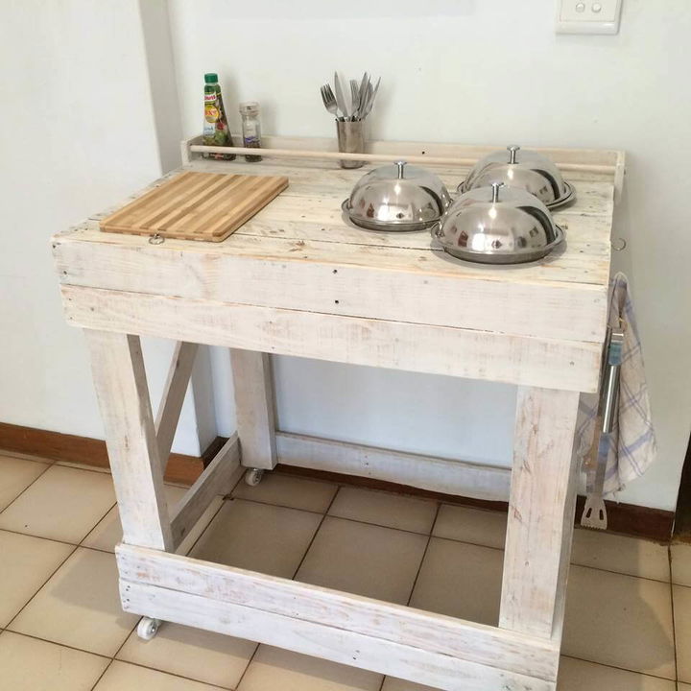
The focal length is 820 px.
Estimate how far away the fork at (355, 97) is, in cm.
171.8
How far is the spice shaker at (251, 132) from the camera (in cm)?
178.7
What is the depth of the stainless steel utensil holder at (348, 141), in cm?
172.9
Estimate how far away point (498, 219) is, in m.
1.24
